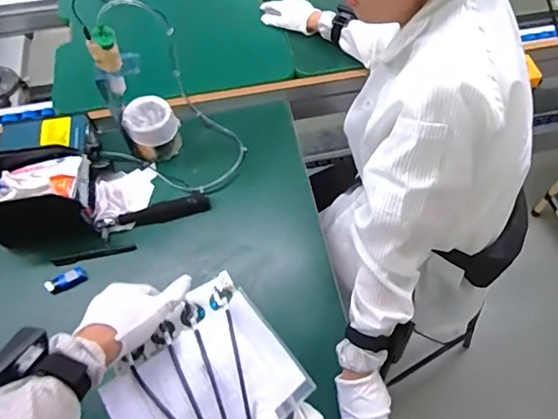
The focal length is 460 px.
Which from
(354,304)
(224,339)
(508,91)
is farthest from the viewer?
(354,304)

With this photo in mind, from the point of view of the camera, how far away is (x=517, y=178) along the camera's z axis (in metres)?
0.64

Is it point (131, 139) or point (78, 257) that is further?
point (131, 139)

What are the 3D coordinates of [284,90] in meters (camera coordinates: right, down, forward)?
(0.015, -0.258, 1.007)

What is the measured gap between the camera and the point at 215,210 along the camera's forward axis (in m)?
0.91

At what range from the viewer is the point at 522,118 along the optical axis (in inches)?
22.74

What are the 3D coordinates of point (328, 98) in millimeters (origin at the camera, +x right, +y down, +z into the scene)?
(114, -247, 1016)

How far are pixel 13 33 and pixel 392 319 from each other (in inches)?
49.16

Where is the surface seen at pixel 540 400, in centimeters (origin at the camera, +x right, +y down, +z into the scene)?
(92.4, 67.5, 152.7)

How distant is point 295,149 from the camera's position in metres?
0.97

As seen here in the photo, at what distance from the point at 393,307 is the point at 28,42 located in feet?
4.04

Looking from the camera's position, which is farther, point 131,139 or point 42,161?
point 131,139

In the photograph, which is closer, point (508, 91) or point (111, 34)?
point (508, 91)

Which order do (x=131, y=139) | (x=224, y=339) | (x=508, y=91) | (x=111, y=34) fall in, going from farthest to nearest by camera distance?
(x=131, y=139) > (x=111, y=34) > (x=224, y=339) > (x=508, y=91)

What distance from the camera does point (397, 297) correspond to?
0.65m

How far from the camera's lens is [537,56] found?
103.6 cm

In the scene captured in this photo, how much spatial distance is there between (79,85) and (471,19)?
2.856 feet

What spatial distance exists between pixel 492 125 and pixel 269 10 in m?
0.72

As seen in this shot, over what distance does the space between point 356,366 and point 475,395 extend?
1.24 meters

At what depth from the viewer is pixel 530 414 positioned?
5.021ft

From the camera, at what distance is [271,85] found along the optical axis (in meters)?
1.00

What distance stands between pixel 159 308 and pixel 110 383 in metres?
0.10

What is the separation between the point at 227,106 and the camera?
1002 millimetres
